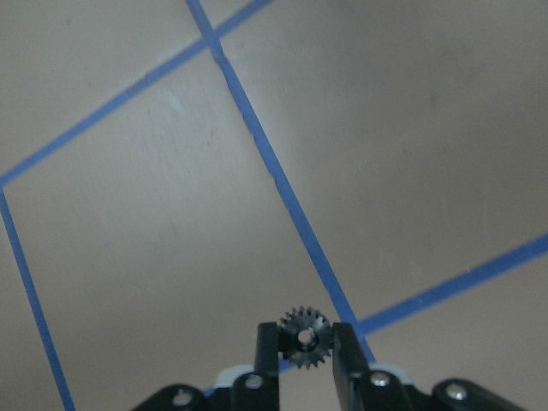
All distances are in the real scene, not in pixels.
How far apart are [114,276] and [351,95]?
9.12 inches

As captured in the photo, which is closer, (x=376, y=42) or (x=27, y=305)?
(x=376, y=42)

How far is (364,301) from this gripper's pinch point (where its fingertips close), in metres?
0.110

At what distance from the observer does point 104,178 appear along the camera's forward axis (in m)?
0.331

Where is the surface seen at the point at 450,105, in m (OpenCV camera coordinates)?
(0.110, -0.062, 0.253)

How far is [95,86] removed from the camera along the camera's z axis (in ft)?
1.118

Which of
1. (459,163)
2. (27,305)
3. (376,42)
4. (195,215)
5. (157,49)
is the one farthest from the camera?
(27,305)

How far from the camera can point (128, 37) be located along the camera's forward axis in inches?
13.15

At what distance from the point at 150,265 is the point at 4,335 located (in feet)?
0.541

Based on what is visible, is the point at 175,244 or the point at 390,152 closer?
the point at 390,152

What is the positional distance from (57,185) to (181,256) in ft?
0.453

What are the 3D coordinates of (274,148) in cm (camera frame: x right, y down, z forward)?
(-0.3, -3.9, 28.7)

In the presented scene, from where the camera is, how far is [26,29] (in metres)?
0.371

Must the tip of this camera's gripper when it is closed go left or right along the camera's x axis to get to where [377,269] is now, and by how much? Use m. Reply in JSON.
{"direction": "right", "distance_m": 0.053}

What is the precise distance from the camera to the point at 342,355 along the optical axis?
0.436 ft

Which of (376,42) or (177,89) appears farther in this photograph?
(177,89)

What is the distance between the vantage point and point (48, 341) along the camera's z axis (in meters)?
0.336

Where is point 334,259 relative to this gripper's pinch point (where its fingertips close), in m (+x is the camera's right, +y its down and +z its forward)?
(0.027, -0.021, 0.109)

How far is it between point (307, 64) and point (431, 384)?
0.228 meters

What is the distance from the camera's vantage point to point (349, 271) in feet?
0.868

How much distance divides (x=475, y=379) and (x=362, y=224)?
114 millimetres

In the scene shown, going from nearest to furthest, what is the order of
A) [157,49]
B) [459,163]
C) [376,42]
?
[459,163] < [376,42] < [157,49]

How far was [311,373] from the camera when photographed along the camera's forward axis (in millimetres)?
267

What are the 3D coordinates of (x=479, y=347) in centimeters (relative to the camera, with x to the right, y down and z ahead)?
(12.1, 8.7, 23.8)

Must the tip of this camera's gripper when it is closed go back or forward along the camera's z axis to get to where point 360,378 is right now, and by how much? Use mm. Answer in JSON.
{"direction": "back", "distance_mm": 44}

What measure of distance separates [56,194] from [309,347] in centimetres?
29.0

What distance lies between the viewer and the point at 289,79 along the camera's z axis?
0.288m
